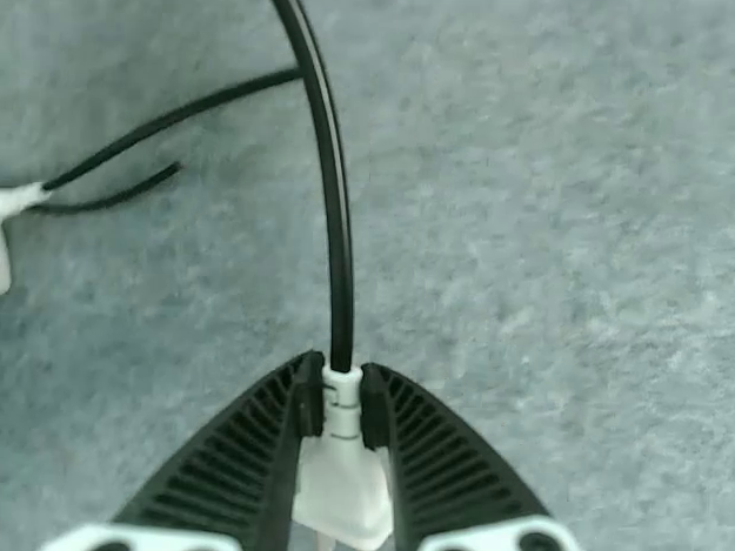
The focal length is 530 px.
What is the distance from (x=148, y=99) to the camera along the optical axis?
0.248 meters

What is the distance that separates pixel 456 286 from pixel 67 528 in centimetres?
22.2

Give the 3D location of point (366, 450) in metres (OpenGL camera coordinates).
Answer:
(0.000, -0.038, -0.114)

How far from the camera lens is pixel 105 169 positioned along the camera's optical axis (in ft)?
0.828

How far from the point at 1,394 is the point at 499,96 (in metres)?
0.274

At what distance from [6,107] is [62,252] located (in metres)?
0.077

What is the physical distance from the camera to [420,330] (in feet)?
0.743

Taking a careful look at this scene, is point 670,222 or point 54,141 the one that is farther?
point 54,141

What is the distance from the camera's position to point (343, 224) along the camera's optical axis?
114 mm

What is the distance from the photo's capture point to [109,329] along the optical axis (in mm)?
254

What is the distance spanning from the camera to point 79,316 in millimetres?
257

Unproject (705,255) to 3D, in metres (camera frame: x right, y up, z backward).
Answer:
(0.132, 0.008, -0.205)

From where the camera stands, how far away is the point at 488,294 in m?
0.221

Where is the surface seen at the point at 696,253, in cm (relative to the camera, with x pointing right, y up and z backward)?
(12.9, 0.9, -20.5)

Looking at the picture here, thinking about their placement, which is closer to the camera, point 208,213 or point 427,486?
point 427,486

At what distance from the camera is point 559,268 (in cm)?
21.5

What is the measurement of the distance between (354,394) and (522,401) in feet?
0.403

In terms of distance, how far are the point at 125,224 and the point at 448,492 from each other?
215mm

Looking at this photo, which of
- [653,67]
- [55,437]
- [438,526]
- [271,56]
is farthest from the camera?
[55,437]

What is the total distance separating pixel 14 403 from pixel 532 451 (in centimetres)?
24.6

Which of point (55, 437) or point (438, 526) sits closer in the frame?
point (438, 526)

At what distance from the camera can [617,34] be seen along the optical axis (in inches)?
8.20

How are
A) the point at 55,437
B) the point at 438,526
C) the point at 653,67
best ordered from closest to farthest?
the point at 438,526 < the point at 653,67 < the point at 55,437
